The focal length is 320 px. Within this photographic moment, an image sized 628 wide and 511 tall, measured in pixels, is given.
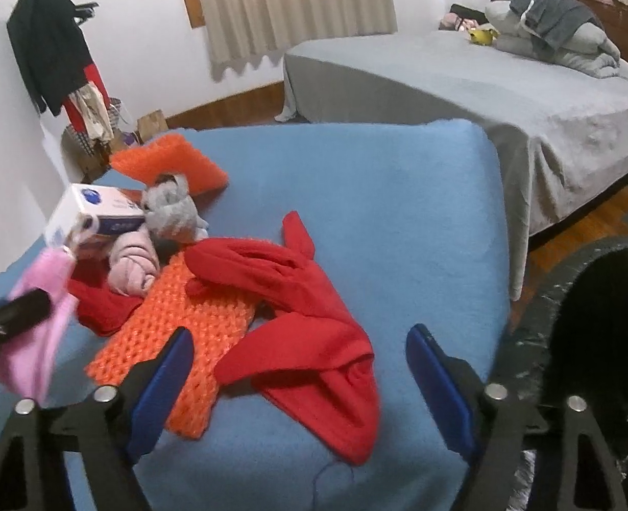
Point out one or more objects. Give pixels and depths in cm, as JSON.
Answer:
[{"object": "grey rolled sock", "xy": [172, 207], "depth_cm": 21.3}, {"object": "red cloth", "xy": [300, 304], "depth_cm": 16.9}, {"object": "pink rolled sock", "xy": [134, 266], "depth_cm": 20.4}]

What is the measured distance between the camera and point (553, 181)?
591 mm

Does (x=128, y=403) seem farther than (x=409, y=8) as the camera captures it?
No

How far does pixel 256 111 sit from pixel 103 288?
2408 millimetres

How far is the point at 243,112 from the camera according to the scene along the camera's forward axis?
2.291 metres

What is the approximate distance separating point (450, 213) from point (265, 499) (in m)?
0.239

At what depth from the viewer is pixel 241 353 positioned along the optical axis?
0.478 ft

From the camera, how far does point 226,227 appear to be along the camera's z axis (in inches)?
10.97

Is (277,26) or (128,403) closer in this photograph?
(128,403)

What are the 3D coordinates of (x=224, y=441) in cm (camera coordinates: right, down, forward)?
(-4.6, 9.9, 14.0)

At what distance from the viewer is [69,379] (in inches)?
6.75

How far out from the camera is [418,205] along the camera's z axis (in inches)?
10.13

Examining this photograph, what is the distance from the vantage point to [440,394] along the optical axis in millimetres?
80

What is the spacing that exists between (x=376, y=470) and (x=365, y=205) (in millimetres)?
207

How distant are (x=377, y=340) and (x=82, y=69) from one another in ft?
5.235

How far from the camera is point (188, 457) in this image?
0.133 m

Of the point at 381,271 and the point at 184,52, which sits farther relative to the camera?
the point at 184,52

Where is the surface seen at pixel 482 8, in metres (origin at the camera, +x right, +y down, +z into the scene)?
(1.668, -2.329, 1.977)
